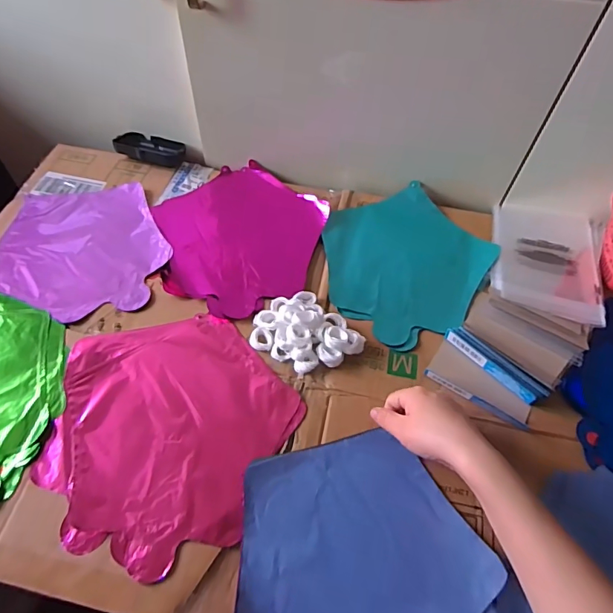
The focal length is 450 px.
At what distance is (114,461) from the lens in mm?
452

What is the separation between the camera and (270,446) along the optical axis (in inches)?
18.40

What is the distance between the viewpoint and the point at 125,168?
2.363 ft

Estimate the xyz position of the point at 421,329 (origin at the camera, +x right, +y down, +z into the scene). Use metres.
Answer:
(0.141, 0.029, 0.561)

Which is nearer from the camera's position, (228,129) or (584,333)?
(584,333)

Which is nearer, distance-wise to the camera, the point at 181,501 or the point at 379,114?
the point at 181,501

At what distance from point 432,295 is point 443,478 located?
9.00 inches

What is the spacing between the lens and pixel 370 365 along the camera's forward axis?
0.529 metres

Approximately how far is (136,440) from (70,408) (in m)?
0.086

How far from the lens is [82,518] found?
42.0 cm

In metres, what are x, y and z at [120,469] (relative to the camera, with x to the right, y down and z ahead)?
(-0.188, 0.165, 0.449)

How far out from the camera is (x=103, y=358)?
1.692 ft

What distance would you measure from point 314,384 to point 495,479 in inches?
8.25

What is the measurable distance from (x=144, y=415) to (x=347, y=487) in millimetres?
227

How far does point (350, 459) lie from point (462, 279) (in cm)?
28.5

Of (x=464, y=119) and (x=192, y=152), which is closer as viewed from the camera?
(x=464, y=119)

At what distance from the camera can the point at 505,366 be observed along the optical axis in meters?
0.506

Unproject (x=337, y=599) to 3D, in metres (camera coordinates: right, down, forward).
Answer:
(0.028, 0.263, 0.403)

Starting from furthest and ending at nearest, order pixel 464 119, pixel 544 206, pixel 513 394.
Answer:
pixel 544 206 > pixel 464 119 > pixel 513 394

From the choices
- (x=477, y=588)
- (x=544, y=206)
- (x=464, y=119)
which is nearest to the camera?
(x=477, y=588)

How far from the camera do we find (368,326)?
1.826ft

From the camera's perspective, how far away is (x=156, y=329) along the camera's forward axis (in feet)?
1.793

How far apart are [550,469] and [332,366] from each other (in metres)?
0.243
